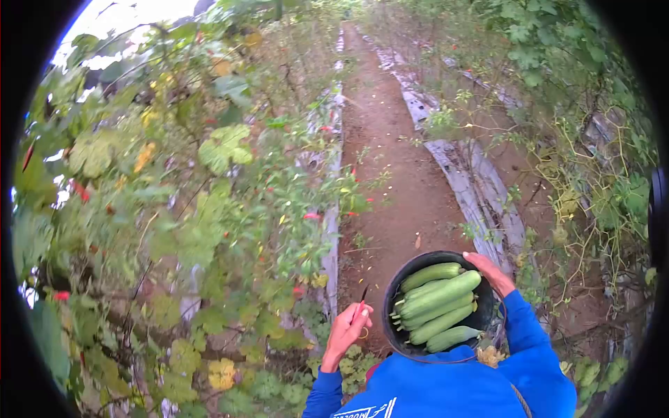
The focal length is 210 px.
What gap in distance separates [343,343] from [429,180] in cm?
172.1

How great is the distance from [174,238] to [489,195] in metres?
1.961

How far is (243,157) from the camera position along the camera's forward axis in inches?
18.24

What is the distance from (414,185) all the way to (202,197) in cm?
174.9

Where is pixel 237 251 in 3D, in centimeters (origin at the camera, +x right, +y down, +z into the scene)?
(-23.8, 7.8, 45.6)

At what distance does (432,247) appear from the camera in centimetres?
149.0

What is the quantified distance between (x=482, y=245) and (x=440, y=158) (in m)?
0.943

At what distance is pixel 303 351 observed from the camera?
43.70 inches

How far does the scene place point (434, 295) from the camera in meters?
0.474

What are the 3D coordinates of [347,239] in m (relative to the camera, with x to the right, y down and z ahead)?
(0.067, 0.160, 1.637)

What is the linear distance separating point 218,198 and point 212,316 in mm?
333

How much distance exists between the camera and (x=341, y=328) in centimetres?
40.8

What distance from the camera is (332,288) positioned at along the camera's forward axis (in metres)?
1.383

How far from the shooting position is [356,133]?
96.36 inches

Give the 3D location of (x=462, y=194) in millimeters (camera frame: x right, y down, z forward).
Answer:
(1001, -191, 1531)

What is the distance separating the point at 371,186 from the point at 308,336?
3.510 ft

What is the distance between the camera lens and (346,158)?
2167mm

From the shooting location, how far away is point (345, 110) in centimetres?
269.9
